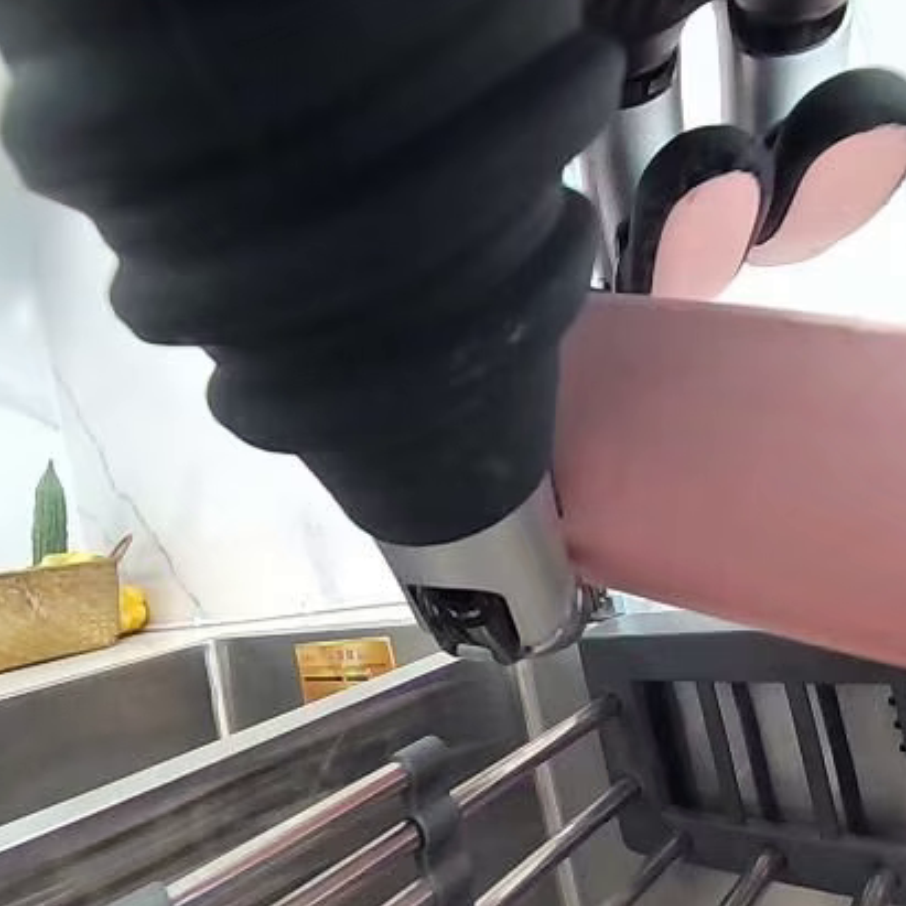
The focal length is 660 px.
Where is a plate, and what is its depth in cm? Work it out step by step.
Pixel: (823, 488)
Endpoints: (806, 641), (853, 327)
Size in pixels = sqrt((853 - 806)^2 + (641 - 327)^2) = 317 px
True size ≈ 4.3 cm
Depth = focal length * true size / size in pixels = 660 * 4.3 / 317 = 9.0 cm
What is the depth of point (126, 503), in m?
0.72
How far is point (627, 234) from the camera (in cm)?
10.3
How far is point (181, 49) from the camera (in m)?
0.04
